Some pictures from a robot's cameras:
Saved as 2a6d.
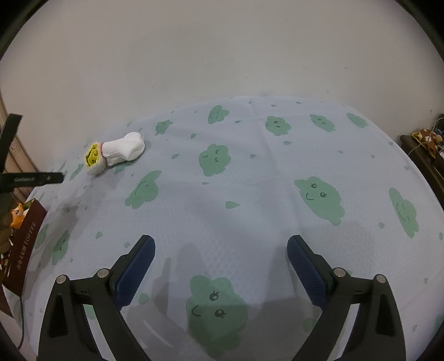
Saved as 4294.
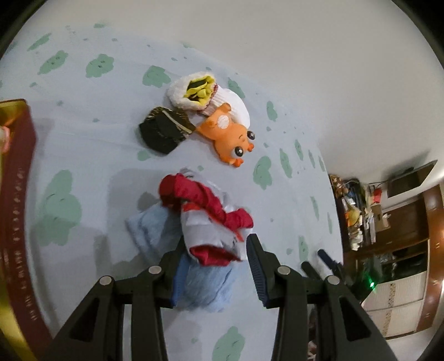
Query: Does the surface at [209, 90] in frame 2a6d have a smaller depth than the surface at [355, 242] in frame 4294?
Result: yes
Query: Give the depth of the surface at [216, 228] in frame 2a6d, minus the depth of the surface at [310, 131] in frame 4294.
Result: -41.6 centimetres
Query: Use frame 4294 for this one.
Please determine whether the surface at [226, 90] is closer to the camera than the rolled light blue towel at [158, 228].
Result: no
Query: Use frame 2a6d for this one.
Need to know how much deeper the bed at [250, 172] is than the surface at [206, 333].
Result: 10.6 centimetres
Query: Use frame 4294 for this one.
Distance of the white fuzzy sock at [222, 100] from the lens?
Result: 21.2 centimetres
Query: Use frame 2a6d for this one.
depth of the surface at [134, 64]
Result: 30.7 centimetres
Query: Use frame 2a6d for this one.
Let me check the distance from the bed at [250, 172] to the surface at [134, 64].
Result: 40.3 centimetres
